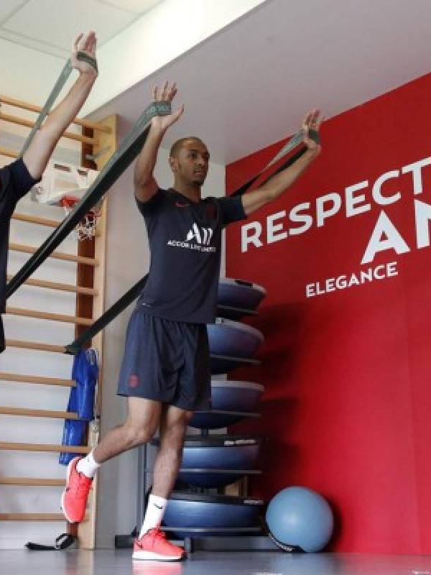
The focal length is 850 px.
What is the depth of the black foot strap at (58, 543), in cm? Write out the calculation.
Edge pixels: (27, 550), (77, 537)
True size ≈ 25.2 cm
Size in the image = √((77 - 27)² + (550 - 537)²) = 52 px
Depth = focal length × true size / size in the image = 850 × 25.2 / 52 = 411.9 cm
